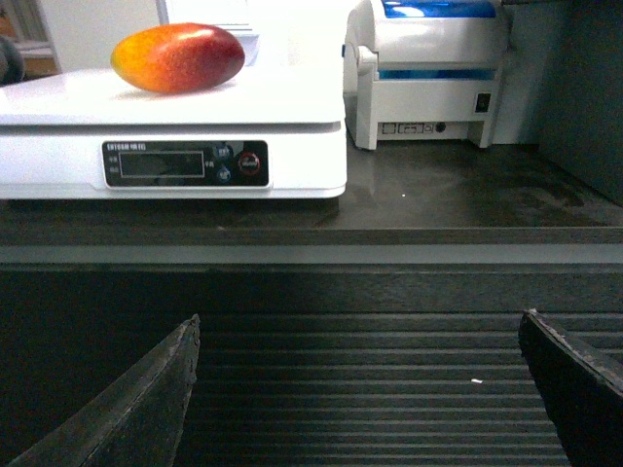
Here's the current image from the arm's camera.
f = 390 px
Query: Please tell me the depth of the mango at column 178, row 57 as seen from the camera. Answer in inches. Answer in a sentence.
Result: The range from the camera to the mango at column 178, row 57 is 13.3 in.
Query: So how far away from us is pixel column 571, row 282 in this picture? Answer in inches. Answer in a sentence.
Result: Pixel column 571, row 282 appears at a camera distance of 13.3 in.
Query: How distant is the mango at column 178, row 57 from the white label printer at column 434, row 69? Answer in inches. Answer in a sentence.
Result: In the real scene, the white label printer at column 434, row 69 and the mango at column 178, row 57 are separated by 10.9 in, point to point.
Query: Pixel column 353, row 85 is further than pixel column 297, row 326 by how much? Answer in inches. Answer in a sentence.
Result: From the viewpoint, pixel column 353, row 85 is farther than pixel column 297, row 326 by approximately 4.8 in.
